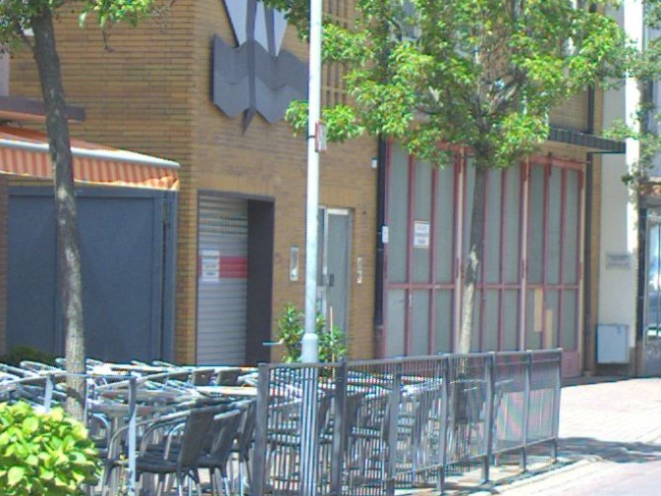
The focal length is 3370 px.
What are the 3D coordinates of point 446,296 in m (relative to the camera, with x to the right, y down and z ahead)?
(1.56, 0.64, 45.23)

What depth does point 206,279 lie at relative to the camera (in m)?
36.6

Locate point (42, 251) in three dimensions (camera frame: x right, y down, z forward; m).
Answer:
(-3.17, 0.04, 37.06)

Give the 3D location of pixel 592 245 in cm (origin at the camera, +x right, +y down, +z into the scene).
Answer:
(412, -4, 5314)

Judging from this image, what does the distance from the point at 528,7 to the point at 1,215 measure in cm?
521

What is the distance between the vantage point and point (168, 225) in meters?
36.6

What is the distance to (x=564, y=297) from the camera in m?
51.7

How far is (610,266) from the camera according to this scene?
54.4 m

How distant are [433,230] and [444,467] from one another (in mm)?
21175

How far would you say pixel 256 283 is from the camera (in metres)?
38.7

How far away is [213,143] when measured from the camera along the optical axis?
36606mm

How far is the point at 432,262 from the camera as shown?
44.7 m

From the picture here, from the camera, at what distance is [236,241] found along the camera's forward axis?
38.1 m

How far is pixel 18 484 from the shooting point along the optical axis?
16389 millimetres
